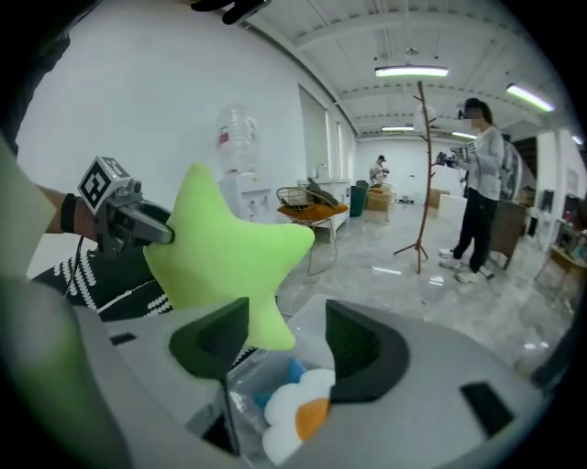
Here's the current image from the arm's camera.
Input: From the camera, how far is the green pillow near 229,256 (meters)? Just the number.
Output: 0.17
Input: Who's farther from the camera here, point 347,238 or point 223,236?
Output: point 347,238
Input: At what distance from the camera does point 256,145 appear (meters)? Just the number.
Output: 0.83
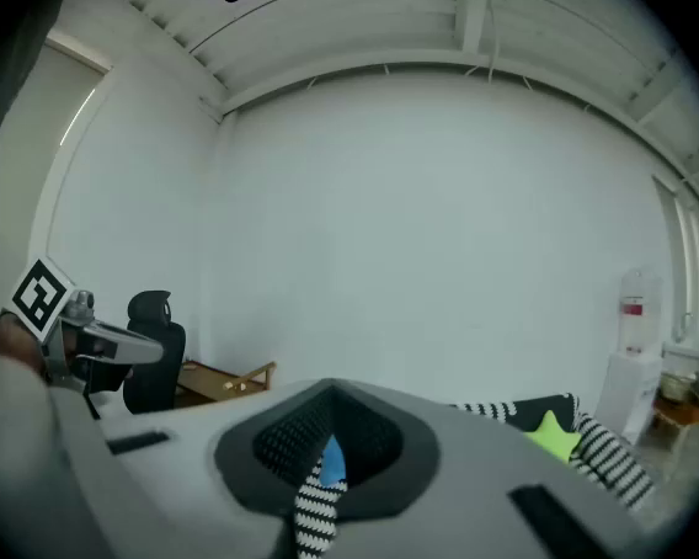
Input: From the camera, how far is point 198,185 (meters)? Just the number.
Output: 1.04
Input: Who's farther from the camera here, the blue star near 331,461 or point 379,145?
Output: point 379,145
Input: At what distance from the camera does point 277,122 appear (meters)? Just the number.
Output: 1.09
